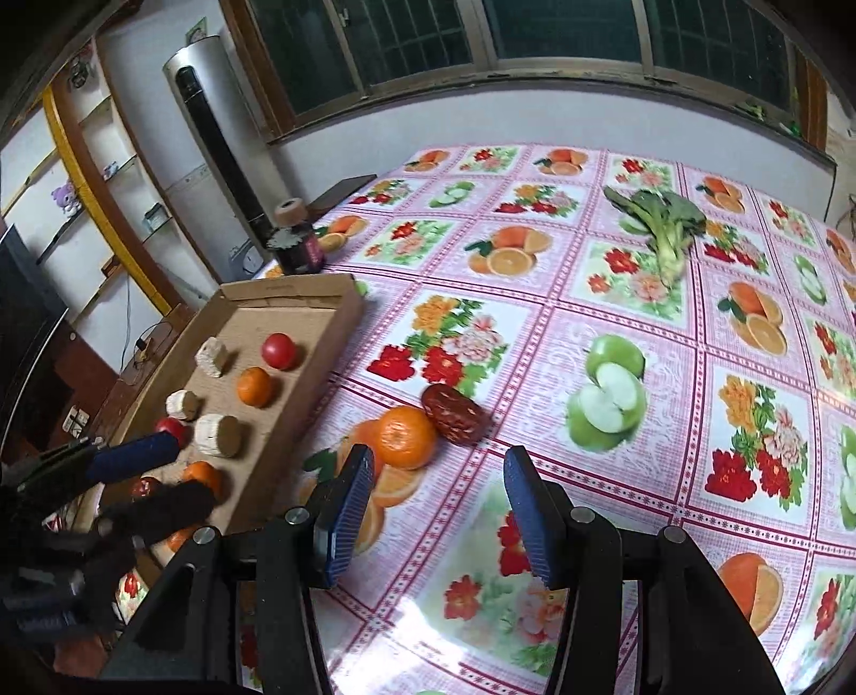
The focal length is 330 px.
Operator: Planning a pinch grasp on the dark red date: how wide is it? No need to be exact. Reply in plain English.
Robot: 26 mm or so.
Operator: Identify whichever of the leafy green vegetable and the loose orange lies farther from the camera. Reply in plain English.
Robot: The leafy green vegetable is the farther one.
Operator: what length is the dark red date
No need to be exact. Reply in plain English.
Robot: I'd say 45 mm.
Operator: What is the distance between the tall air conditioner located at (214, 134) and the leafy green vegetable located at (663, 230), measured point to point? No need to be exact. Reply in plain English.
Robot: Just about 1938 mm.
Operator: closest to cam between the dark red date and the shallow cardboard tray? Reply in plain English.
Robot: The dark red date, it seems.
